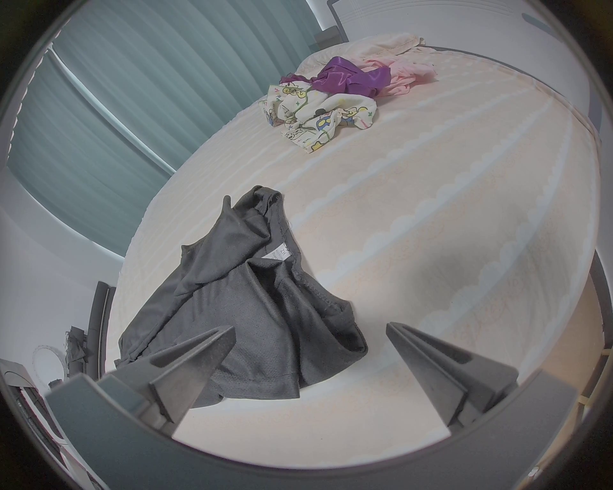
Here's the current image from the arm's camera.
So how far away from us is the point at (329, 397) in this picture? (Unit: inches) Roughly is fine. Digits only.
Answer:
4
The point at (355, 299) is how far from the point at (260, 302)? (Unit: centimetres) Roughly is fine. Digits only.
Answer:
8
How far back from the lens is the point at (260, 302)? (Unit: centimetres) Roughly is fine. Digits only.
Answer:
14
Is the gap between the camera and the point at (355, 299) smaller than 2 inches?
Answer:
No.
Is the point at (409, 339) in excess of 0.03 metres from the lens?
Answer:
Yes.
